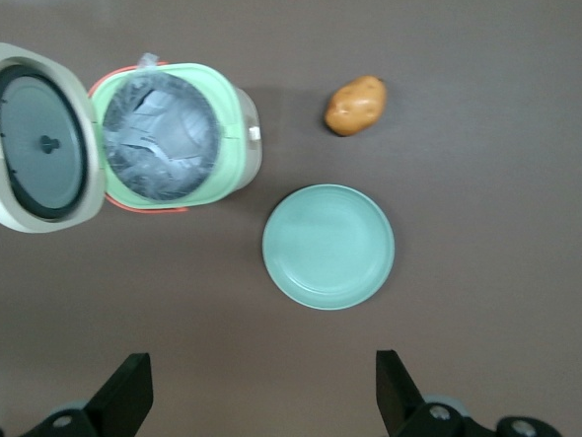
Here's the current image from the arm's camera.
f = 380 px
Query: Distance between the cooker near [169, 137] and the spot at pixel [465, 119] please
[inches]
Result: 16.3 inches
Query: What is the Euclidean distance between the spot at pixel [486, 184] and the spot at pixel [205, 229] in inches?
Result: 17.4 inches
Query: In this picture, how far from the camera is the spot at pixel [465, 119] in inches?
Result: 21.7 inches
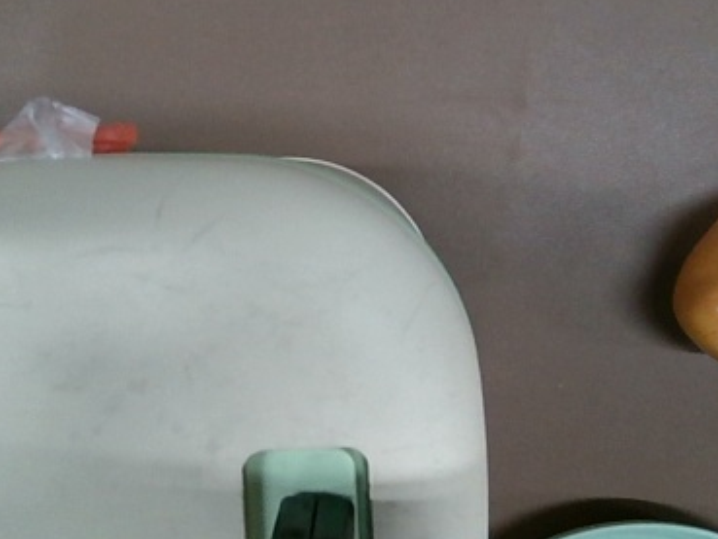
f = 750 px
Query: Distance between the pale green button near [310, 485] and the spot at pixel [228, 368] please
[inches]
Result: 1.2 inches
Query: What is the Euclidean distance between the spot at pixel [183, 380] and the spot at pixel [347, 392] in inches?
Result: 1.3 inches
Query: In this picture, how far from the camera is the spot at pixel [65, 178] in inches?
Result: 6.4 inches
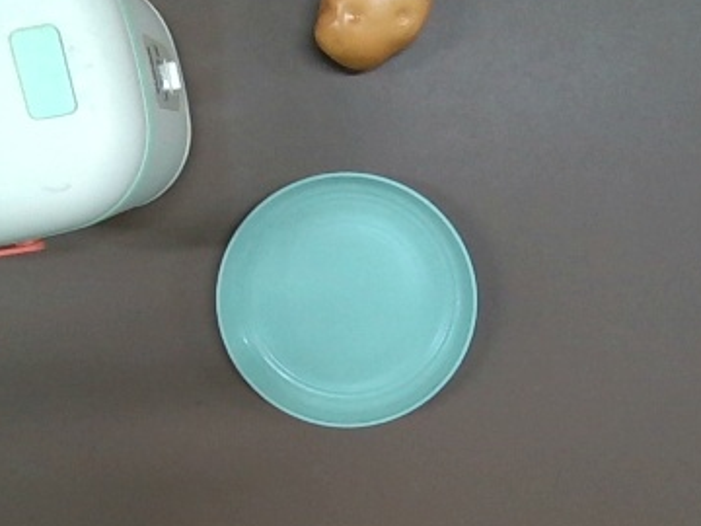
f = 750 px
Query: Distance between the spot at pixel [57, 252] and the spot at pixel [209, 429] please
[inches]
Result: 7.3 inches
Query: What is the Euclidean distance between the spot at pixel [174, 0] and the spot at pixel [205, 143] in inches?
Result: 4.1 inches
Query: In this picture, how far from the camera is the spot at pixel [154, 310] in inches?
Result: 23.7 inches
